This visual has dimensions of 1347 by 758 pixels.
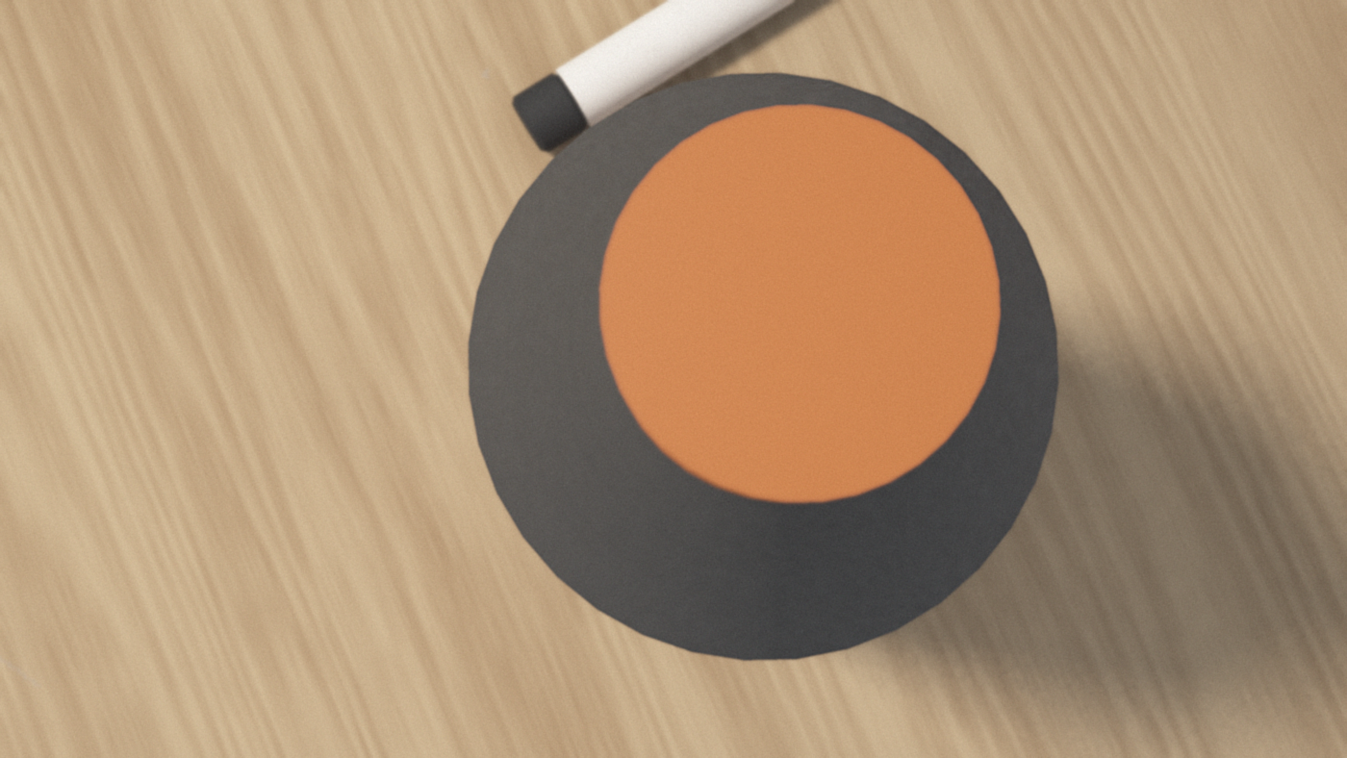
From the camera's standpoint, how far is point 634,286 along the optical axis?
11.8cm

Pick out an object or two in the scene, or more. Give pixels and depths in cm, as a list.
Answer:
- bottle (763, 366): 11.7 cm

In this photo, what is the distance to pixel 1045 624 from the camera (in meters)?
0.283

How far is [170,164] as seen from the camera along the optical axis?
29.0 centimetres

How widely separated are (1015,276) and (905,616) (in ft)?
0.122

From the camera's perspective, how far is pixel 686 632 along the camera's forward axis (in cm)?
16.3

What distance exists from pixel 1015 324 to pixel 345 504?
16.1 centimetres

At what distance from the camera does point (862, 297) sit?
118 mm

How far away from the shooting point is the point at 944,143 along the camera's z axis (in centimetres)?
16.8

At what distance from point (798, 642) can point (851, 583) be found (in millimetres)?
12

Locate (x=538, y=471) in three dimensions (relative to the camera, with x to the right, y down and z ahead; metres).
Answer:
(-0.014, 0.009, 0.158)

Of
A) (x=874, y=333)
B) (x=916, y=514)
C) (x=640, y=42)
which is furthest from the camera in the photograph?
(x=640, y=42)

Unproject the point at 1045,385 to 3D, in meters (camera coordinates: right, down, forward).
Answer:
(0.039, 0.001, 0.164)

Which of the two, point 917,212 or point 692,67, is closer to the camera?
point 917,212

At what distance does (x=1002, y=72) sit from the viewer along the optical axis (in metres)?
0.290

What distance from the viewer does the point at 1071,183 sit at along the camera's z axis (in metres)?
0.289

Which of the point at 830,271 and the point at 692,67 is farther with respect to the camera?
the point at 692,67

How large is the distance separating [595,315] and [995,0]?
176 mm
